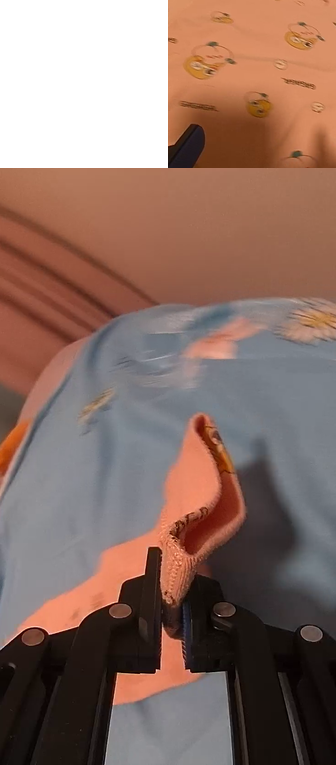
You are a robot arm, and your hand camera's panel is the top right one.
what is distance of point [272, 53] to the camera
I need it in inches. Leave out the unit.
7.6

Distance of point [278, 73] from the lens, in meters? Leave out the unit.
0.185

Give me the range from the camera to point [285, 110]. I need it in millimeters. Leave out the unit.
171

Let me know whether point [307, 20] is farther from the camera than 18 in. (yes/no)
no

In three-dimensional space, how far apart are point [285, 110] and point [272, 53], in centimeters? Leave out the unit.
6.2

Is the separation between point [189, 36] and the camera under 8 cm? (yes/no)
no

